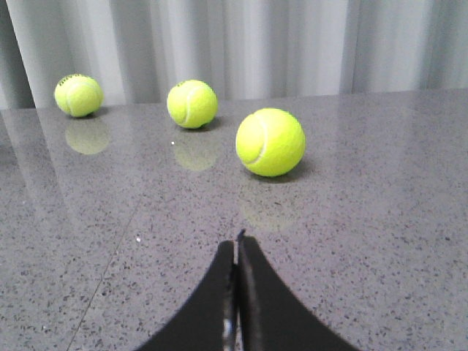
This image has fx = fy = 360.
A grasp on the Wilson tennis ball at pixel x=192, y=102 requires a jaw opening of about 63 millimetres.
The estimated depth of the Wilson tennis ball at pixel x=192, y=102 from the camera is 452 millimetres.
